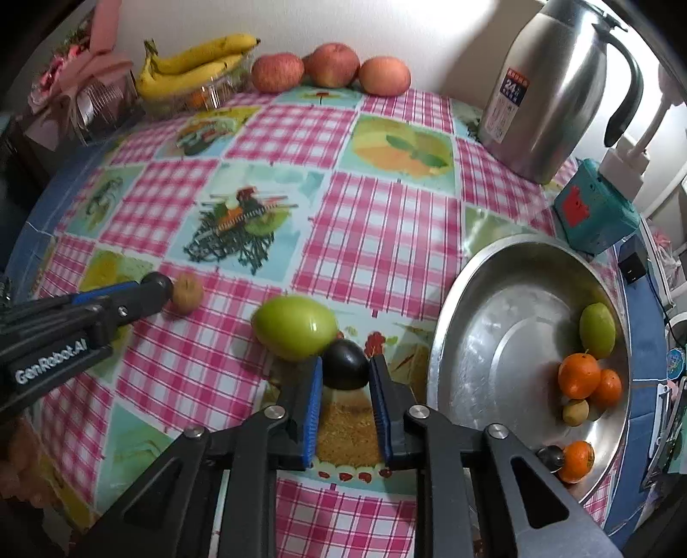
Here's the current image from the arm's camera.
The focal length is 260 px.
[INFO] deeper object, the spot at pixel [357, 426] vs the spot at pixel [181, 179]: the spot at pixel [181, 179]
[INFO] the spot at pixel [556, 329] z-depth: 17.1cm
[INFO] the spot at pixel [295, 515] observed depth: 12.1cm
